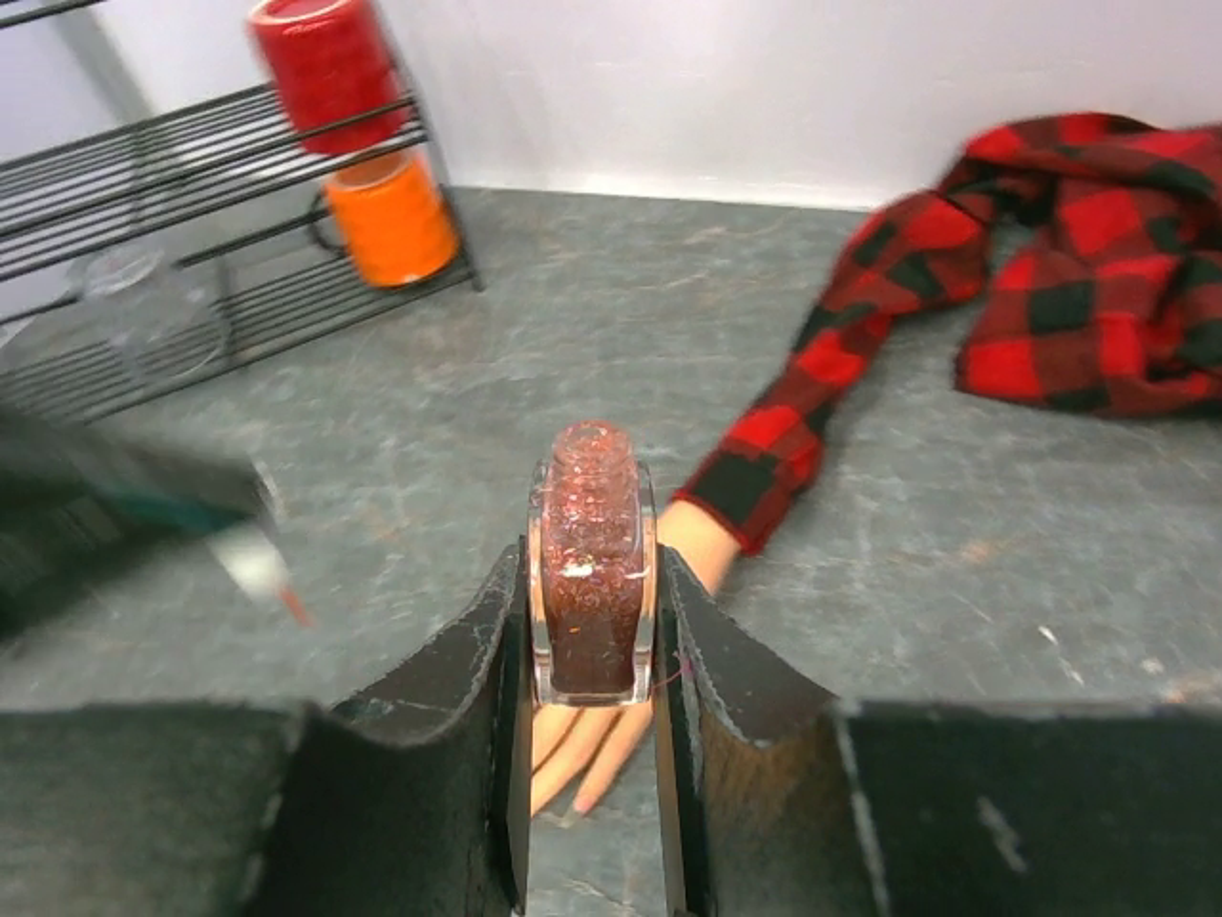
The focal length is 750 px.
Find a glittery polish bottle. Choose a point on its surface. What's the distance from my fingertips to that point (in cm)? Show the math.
Where the fingertips would meet: at (597, 564), depth ≈ 14.9 cm
Glittery polish bottle: at (592, 545), depth ≈ 11.4 cm
Ahead = object depth - fingertip depth = 11.4 - 14.9 = -3.5 cm
Right of the fingertips ≈ 0.0 cm
Down from the fingertips ≈ -0.8 cm
Total distance = √(ahead² + right² + down²) = √((-3.5)² + 0.0² + (-0.8)²) = 3.6 cm
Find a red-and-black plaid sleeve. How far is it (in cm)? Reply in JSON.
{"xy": [1100, 319], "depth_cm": 43.5}
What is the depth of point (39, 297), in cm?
71.5
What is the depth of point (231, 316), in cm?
65.2
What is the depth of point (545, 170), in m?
0.739
